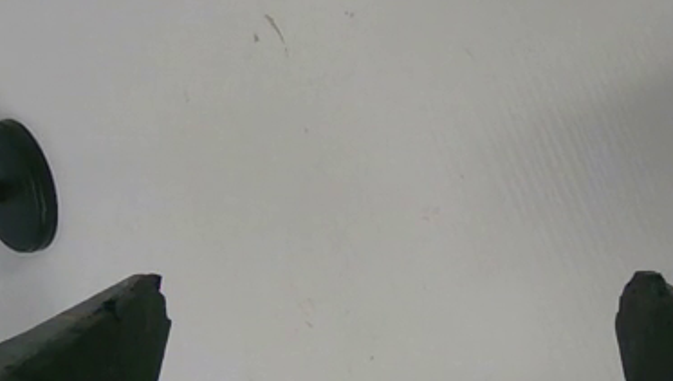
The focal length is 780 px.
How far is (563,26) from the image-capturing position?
313 millimetres

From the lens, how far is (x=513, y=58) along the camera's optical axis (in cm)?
33.3

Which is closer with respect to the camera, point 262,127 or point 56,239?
point 262,127

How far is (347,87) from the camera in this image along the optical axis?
40.2 centimetres

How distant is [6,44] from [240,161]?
28.1 centimetres

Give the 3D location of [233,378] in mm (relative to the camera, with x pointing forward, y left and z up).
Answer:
(534, 68, -127)

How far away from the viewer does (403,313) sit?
41.3cm

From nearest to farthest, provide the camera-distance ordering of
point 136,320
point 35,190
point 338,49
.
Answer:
point 136,320
point 338,49
point 35,190

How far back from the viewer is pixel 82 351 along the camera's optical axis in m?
0.111

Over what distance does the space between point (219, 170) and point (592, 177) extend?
24.8 cm

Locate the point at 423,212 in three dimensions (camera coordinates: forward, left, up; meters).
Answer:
(0.388, -0.044, -0.011)

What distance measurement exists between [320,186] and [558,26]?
16.8 centimetres

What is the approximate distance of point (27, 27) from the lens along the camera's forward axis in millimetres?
611

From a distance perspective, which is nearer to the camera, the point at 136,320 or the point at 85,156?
the point at 136,320

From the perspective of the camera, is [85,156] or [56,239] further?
[56,239]

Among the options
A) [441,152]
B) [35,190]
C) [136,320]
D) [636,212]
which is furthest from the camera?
[35,190]

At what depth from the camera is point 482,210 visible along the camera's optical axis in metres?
0.362

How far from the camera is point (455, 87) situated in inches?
14.05

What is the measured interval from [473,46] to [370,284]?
0.147 metres

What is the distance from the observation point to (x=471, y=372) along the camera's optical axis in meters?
0.391

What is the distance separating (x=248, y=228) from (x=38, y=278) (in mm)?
303

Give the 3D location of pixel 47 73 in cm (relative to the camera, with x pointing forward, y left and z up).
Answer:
(60.4, 21.5, 8.8)

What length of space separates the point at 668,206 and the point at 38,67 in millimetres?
486
